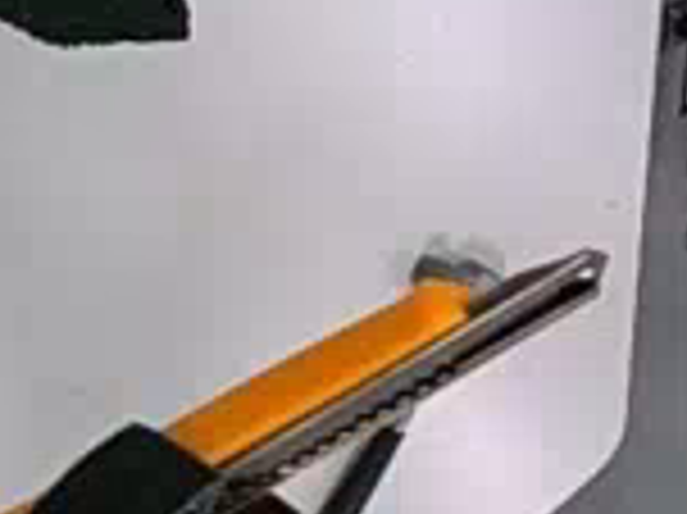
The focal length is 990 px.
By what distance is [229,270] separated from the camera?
1.587 ft

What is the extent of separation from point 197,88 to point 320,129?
68mm

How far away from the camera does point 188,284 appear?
0.473 m

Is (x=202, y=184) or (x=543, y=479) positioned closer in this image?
(x=202, y=184)

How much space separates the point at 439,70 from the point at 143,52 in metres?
0.157

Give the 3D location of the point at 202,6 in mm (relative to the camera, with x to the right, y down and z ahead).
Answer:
(-51, -96, 410)

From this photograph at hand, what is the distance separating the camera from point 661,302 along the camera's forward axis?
2.613m

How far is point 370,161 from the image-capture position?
0.504 metres

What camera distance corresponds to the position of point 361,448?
61.4 cm

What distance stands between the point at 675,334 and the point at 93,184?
2.597 meters

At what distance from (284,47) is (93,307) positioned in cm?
13.7

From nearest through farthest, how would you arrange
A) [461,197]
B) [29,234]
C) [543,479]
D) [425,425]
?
1. [29,234]
2. [461,197]
3. [425,425]
4. [543,479]

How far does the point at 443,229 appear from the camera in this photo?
1.852ft

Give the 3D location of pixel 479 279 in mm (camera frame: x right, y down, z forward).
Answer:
(80, 13, 570)

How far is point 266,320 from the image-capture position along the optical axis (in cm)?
51.5

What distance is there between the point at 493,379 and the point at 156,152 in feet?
1.085

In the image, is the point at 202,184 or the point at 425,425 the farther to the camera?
the point at 425,425

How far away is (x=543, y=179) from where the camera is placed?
1.966ft

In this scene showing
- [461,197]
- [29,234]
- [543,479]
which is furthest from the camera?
[543,479]

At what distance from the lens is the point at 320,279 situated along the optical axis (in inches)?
20.66

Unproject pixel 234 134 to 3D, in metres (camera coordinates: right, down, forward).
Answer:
(-0.043, -0.052, 0.447)

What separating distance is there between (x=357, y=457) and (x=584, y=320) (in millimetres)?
214

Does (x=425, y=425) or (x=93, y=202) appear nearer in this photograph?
(x=93, y=202)
